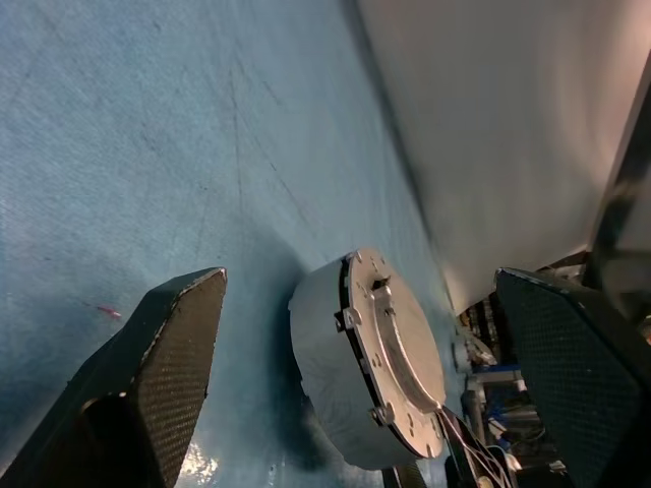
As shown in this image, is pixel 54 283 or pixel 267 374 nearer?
pixel 54 283

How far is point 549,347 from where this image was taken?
0.259ft

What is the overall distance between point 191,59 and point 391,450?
16.5 centimetres

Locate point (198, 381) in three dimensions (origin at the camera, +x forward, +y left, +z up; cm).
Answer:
(8.7, 2.8, -3.0)

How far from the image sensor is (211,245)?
142 mm

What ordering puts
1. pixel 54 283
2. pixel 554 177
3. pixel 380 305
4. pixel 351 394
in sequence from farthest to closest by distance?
pixel 554 177
pixel 380 305
pixel 351 394
pixel 54 283

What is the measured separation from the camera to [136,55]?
0.402ft

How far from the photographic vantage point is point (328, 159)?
11.87 inches

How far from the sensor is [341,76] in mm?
384

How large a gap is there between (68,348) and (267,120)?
0.503 feet

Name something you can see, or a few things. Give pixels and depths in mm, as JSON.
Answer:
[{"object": "housing", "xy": [326, 377], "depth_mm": 149}]

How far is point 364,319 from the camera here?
0.15 m

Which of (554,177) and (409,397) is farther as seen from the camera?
(554,177)

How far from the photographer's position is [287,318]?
188 mm

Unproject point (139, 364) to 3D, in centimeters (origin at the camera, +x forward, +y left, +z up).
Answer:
(6.1, 2.9, -1.8)

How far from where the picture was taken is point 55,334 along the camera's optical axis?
8.3cm

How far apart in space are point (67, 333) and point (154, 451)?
3.8cm

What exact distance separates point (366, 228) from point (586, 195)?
0.67m
